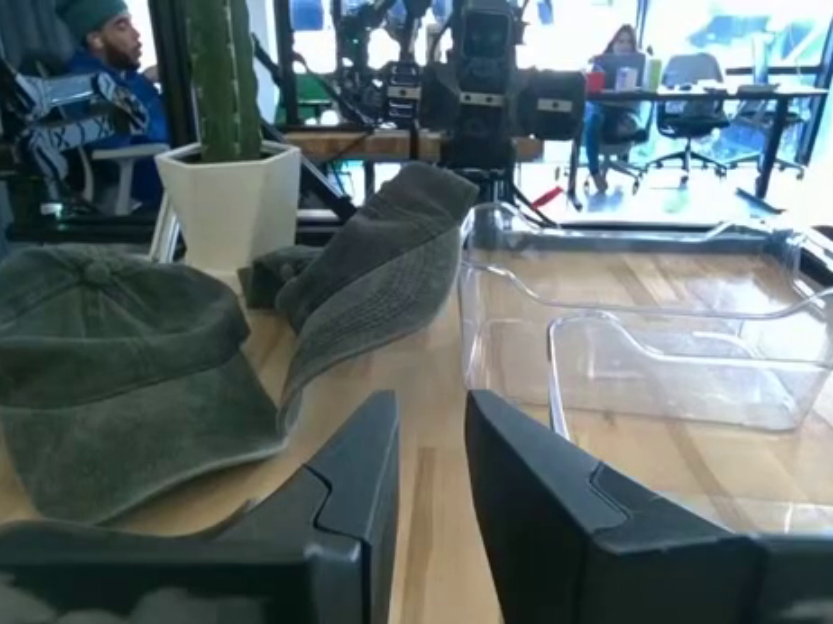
End effector frame, image vertical: up or down toward the brim near (103, 451)?
Answer: Down.
how far do the fingers have to go forward to get to the brim near (103, 451)
Answer in mm. A rough figure will do.
Answer: Roughly 200 mm.
The gripper must shift which way to line up with the hat near (98, 336), left or right?
Answer: Left.
What direction, left or right, puts the gripper in line with the brim near (103, 451)?
Answer: Left.
Give the along-axis distance from the fingertip plane to the hat near (98, 336). Answer in mm. A rough figure will do.
Answer: Roughly 275 mm.
